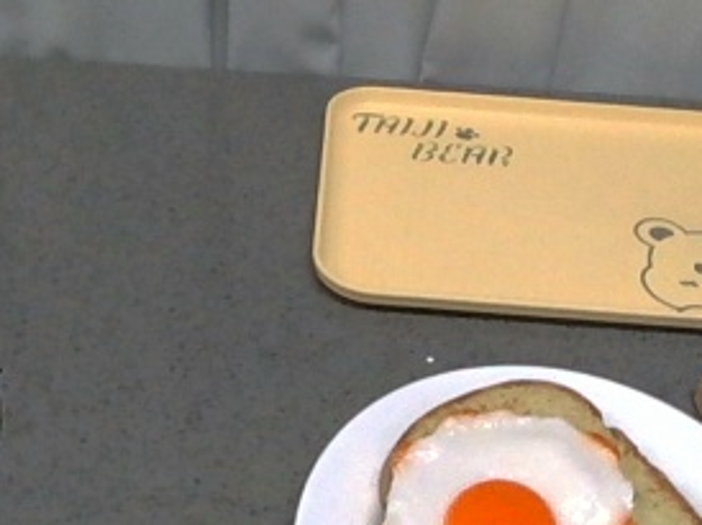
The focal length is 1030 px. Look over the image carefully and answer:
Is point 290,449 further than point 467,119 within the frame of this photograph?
No

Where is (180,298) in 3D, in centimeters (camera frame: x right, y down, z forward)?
(-9.0, 1.8, 54.0)

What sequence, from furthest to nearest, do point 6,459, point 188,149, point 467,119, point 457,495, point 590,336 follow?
point 467,119
point 188,149
point 590,336
point 6,459
point 457,495

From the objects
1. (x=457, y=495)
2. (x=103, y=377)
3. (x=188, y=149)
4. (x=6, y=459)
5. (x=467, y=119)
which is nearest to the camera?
(x=457, y=495)

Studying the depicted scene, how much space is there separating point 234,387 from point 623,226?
0.882ft

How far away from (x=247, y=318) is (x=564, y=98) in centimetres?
34.1

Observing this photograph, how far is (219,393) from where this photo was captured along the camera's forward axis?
0.485 m

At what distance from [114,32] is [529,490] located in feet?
1.633

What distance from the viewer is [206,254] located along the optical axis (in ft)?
1.882

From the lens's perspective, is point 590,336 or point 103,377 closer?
point 103,377

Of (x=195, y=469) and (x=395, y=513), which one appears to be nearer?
(x=395, y=513)

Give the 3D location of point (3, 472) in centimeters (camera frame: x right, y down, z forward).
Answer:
(-14.9, 9.0, 43.9)

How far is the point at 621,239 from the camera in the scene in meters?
0.611

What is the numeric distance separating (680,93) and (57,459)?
537mm

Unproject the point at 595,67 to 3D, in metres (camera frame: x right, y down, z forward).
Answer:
(0.181, -0.145, 0.755)

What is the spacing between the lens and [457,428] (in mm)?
397

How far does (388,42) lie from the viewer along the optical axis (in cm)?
73.7

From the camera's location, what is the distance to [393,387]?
496mm

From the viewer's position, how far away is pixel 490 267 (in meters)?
0.580

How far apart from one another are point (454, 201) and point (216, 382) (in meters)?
0.211

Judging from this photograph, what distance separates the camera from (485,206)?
62.8 cm

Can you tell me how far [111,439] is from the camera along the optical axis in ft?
1.500

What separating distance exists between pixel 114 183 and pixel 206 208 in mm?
63
